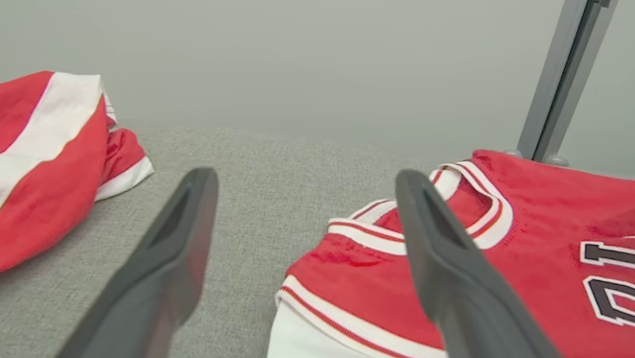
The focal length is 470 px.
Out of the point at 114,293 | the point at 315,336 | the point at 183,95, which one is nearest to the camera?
the point at 114,293

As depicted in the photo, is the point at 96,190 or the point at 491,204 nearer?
the point at 96,190

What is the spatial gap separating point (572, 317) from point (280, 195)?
0.643 feet

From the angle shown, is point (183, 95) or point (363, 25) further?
point (183, 95)

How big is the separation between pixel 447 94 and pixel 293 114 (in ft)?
0.77

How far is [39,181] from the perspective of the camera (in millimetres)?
276

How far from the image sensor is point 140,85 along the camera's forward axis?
74.1cm

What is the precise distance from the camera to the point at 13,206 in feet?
0.88

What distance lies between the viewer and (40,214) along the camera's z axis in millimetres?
269

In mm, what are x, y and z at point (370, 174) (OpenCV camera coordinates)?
(44, -3, 384)

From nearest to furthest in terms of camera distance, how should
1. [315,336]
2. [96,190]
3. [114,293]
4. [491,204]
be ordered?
[114,293], [315,336], [96,190], [491,204]

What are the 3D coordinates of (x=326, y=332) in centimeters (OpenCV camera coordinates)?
(0.5, 7.1, 22.2)

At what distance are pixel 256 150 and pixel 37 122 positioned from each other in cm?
16.7

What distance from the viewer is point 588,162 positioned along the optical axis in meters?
0.72

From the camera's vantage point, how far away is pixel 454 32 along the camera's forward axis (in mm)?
643

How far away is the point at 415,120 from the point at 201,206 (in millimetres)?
653

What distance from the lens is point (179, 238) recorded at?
0.08m

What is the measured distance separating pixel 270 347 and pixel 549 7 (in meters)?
0.60

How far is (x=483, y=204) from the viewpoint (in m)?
0.34

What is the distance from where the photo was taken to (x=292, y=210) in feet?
1.06

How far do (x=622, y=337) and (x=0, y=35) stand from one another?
872mm

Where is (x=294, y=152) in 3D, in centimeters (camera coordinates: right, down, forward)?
(-1.9, -2.3, 41.4)
